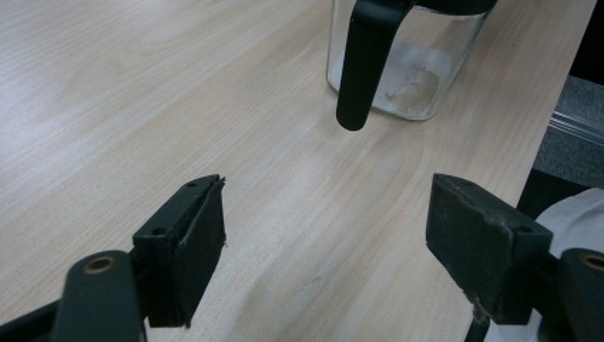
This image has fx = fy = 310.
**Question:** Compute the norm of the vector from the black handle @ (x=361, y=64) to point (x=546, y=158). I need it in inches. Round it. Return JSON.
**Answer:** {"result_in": 43}

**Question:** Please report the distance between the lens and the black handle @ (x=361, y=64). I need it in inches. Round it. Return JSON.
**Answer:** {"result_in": 5}

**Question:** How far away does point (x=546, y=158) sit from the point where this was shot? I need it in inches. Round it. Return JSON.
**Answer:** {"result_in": 37}

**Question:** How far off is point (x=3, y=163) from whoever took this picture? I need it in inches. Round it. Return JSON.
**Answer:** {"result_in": 7}

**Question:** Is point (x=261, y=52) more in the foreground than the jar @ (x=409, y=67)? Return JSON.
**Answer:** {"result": false}

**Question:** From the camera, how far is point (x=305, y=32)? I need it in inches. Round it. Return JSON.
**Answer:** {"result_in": 9}

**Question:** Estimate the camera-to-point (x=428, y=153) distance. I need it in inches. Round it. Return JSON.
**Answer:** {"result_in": 7}

